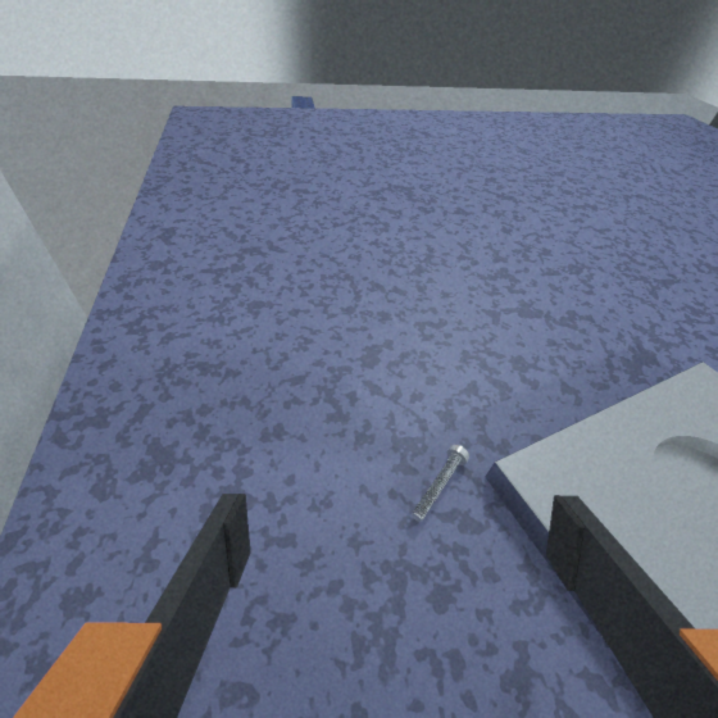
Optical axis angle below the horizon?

48°

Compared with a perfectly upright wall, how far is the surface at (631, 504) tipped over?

90°

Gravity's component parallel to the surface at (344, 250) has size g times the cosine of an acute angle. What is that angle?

90°

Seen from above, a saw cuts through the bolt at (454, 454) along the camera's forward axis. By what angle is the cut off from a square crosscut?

53°

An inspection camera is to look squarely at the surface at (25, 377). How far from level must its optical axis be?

0°

